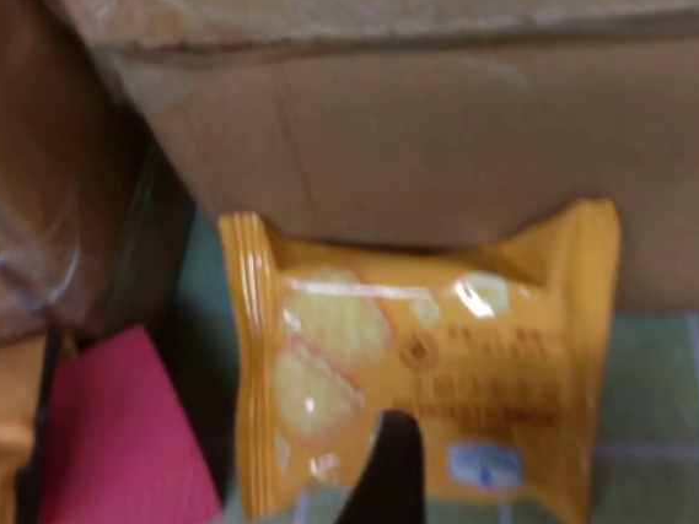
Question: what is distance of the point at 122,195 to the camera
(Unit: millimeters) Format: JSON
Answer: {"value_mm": 186}

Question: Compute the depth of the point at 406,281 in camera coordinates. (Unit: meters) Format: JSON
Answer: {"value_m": 0.172}

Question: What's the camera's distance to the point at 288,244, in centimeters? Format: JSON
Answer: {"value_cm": 18.0}

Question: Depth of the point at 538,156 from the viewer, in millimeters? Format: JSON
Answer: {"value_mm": 143}

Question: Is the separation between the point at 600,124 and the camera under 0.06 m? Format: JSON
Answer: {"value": false}

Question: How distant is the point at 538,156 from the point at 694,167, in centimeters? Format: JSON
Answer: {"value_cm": 2.8}

